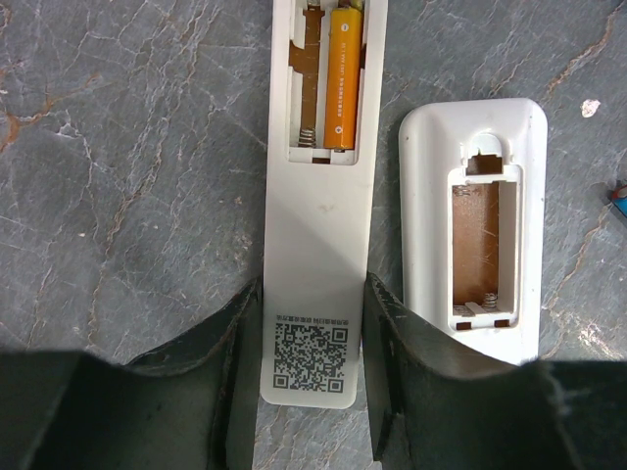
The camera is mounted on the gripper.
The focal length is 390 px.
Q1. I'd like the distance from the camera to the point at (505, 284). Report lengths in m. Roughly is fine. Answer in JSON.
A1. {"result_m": 0.14}

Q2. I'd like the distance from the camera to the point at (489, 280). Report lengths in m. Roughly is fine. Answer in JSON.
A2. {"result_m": 0.14}

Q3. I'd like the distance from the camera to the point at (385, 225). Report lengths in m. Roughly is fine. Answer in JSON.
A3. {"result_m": 0.15}

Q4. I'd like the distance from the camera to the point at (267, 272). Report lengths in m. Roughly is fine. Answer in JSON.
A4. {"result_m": 0.13}

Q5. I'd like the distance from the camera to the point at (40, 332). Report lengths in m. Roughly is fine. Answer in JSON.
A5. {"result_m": 0.15}

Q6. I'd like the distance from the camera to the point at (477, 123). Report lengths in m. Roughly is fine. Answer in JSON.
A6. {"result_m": 0.12}

